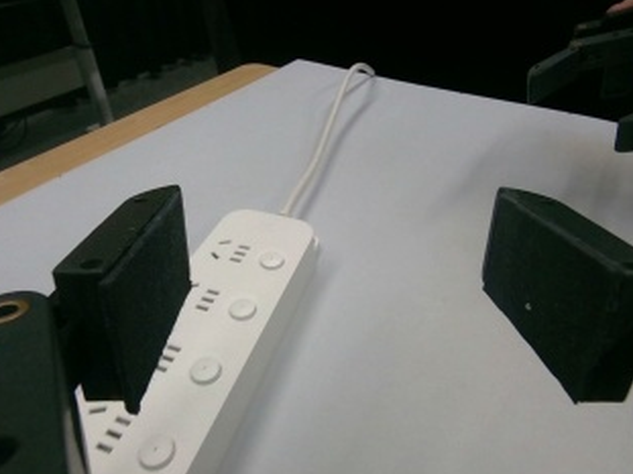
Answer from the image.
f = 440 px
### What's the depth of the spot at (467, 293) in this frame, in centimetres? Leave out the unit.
29.8

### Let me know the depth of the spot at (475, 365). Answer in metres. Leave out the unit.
0.255

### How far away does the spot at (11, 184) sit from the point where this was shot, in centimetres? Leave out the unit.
42.9

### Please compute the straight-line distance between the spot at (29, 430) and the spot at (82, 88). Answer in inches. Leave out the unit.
80.7

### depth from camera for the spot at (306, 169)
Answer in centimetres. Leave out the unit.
42.4

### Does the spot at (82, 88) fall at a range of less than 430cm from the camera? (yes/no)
yes

